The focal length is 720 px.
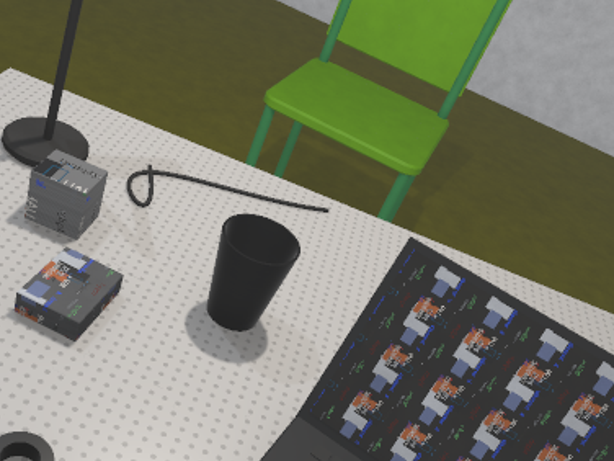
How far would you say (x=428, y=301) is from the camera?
26.57 inches

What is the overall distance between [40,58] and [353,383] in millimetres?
2298

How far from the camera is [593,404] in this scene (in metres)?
0.64

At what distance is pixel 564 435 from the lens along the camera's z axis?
2.105 feet

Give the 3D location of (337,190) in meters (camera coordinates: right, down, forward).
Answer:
(0.101, -0.138, 2.565)

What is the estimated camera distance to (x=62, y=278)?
0.70 metres

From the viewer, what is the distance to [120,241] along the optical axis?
0.82m

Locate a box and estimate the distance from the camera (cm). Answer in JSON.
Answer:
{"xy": [66, 193], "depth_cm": 76.5}

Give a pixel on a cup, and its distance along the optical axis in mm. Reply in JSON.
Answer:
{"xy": [247, 277], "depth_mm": 716}

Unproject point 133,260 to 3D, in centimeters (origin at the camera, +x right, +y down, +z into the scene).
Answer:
(-19.7, 3.4, 80.1)

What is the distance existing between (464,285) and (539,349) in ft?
0.27

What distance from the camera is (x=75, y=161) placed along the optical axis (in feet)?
2.63

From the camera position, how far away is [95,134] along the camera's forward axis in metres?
0.99

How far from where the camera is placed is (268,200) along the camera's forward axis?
100.4cm
